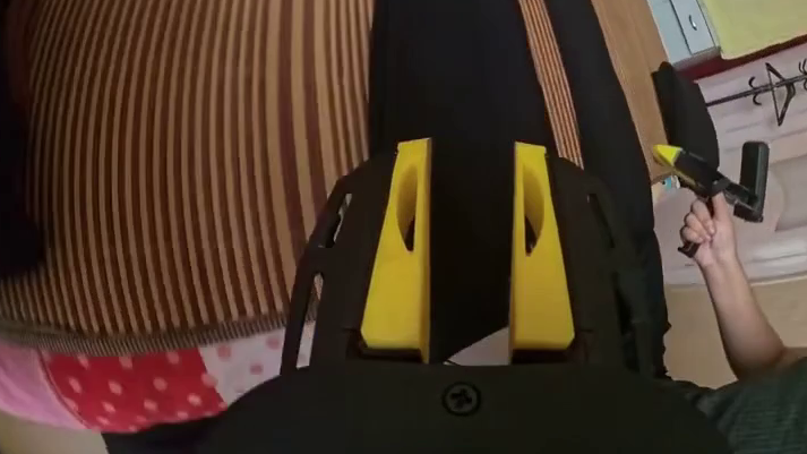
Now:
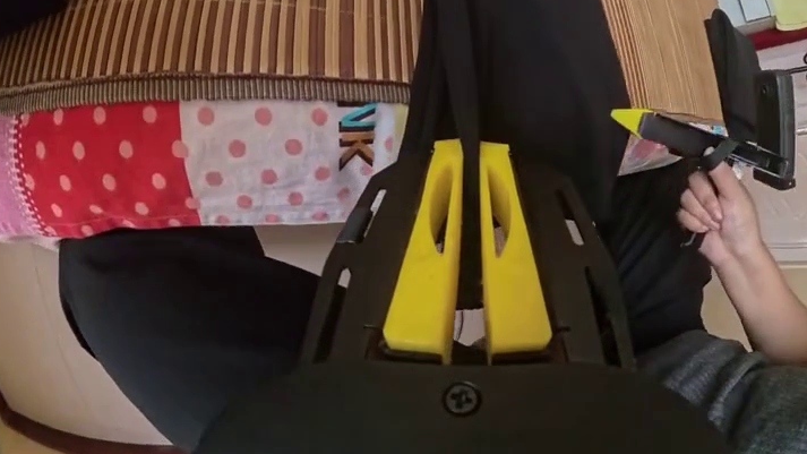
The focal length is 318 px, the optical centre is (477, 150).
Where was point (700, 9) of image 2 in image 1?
[646, 62]
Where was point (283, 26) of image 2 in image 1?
[252, 244]
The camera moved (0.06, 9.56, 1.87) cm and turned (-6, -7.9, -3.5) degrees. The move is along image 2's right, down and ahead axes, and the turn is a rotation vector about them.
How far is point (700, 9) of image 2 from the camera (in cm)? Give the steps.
In image 1: (646, 62)
Lens distortion: too large to triangulate
Estimated depth: about 76.4 cm
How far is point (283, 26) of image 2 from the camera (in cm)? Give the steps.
In image 1: (252, 244)
Lens distortion: too large to triangulate
Estimated depth: about 14.7 cm
